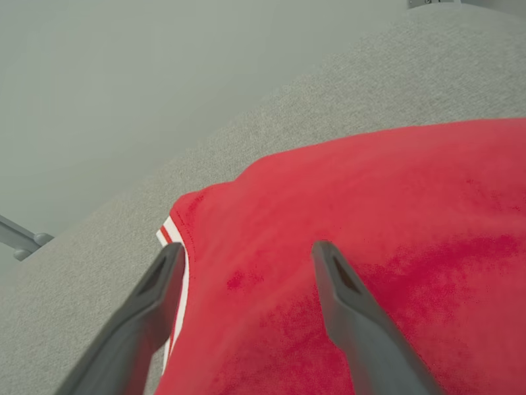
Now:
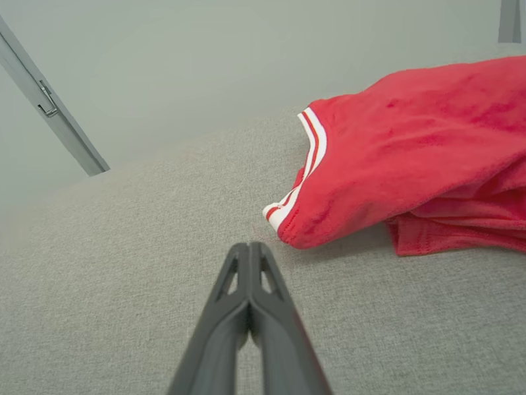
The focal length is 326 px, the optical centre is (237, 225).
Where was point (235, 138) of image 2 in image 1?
[112, 237]
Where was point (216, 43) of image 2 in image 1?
[91, 73]
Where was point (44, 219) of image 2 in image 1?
out of view
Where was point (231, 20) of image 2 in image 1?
[97, 42]
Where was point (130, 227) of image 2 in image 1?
out of view
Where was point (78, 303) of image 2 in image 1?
out of view
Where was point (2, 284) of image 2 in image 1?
out of view
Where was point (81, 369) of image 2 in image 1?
out of view
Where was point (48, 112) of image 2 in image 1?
out of view
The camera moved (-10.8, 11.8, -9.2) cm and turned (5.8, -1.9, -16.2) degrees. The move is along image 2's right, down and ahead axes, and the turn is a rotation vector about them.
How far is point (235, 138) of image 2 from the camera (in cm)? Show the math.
Same point in image 1: (112, 237)
Lens distortion: small
Without the rotation = (112, 237) rotated by (-5.8, 1.9, 16.2) degrees = (121, 236)
Disparity in x = 121 − 235 = -114 px
Pixels from centre = 121 − 237 = -116 px
Depth = (focal length × move right − pixels from centre × move ahead) ÷ disparity = (326 × (-10.8) − (-116) × (-9.2)) ÷ (-114) = (-3520.8 − 1067.2) ÷ (-114) = -4588 ÷ (-114) = 40.2 cm
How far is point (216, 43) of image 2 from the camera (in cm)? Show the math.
Same point in image 1: (91, 73)
Lens distortion: small
Without the rotation = (91, 73) rotated by (-5.8, 1.9, 16.2) degrees = (151, 82)
Disparity in x = 151 − 216 = -65 px
Pixels from centre = 151 − 237 = -86 px
Depth = (focal length × move right − pixels from centre × move ahead) ÷ disparity = (326 × (-10.8) − (-86) × (-9.2)) ÷ (-65) = (-3520.8 − 791.2) ÷ (-65) = -4312 ÷ (-65) = 66.3 cm
